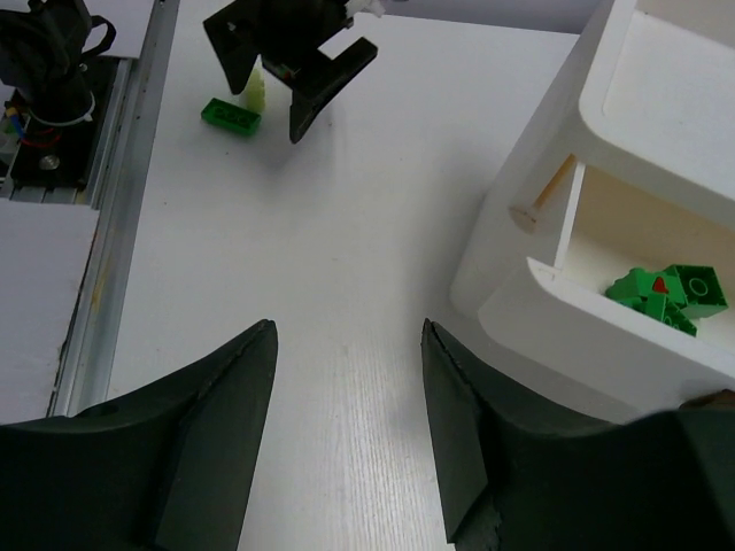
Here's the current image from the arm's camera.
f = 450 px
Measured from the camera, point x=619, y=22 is 0.297 metres away.
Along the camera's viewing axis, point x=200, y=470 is 0.083 metres out.
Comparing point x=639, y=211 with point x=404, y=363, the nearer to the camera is point x=639, y=211.
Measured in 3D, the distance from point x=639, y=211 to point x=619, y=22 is 0.128 metres.
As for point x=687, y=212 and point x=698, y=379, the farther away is point x=687, y=212.
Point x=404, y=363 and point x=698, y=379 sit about 0.247 metres from each other.
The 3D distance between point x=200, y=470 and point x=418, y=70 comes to 0.675 metres.
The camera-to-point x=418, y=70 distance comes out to 0.653 metres.
